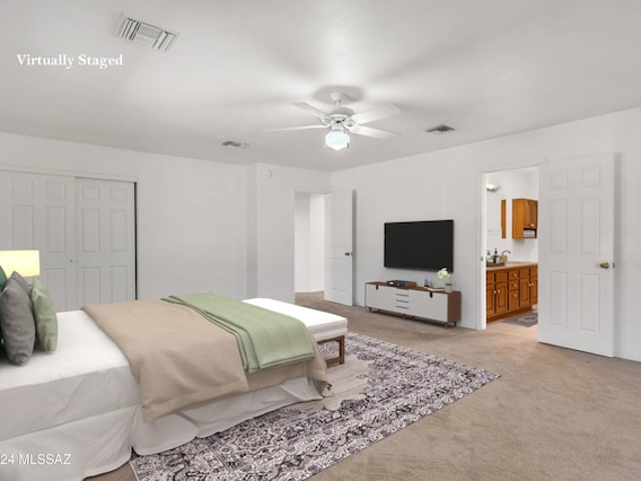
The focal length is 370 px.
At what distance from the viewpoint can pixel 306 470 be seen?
197cm

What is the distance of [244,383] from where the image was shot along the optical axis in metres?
2.34

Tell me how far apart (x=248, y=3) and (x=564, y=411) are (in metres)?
3.30

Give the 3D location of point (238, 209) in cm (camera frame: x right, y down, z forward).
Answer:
(-141, -54, 652)

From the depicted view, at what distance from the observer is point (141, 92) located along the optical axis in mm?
3272

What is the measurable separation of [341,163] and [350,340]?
3.21 metres

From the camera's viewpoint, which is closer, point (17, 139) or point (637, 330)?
point (637, 330)

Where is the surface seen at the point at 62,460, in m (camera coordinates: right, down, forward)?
(-1.27, 1.09, 1.90)

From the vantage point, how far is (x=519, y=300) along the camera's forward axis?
19.1 ft

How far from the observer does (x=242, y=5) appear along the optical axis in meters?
2.04

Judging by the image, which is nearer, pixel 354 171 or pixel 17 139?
pixel 17 139

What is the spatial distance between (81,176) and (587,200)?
20.2 ft

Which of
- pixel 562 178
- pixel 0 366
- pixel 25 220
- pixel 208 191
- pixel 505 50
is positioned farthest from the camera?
pixel 208 191

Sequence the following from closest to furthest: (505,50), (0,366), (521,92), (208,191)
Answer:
(0,366) → (505,50) → (521,92) → (208,191)

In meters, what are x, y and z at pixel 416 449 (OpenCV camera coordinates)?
(0.56, 1.22, 2.15)

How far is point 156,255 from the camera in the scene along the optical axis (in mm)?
5717

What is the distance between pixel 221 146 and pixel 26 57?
2633 millimetres

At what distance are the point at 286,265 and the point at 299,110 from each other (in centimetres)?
344

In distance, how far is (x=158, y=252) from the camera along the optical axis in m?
5.74

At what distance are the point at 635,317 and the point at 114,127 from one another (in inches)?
232

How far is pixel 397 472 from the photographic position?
1.95m

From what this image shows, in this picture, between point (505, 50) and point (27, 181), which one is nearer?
point (505, 50)

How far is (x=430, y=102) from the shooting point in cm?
342
